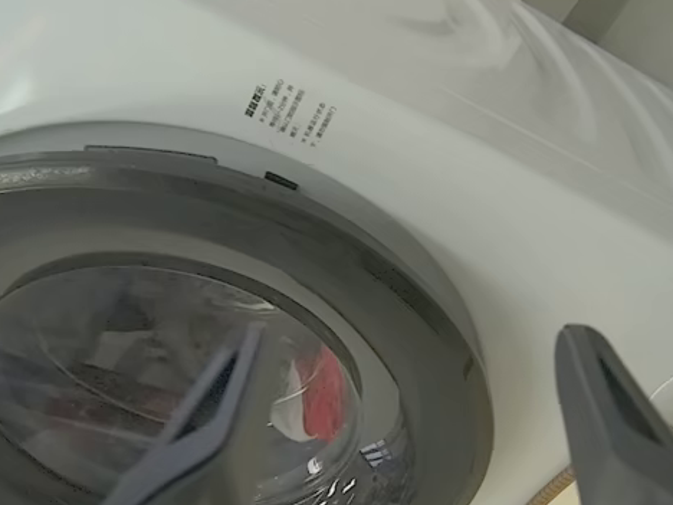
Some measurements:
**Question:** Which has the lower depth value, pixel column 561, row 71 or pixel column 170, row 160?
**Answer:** pixel column 170, row 160

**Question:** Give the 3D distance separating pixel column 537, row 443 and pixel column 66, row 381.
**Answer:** 16.1 inches

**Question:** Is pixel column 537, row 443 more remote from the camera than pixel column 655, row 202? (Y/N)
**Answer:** Y

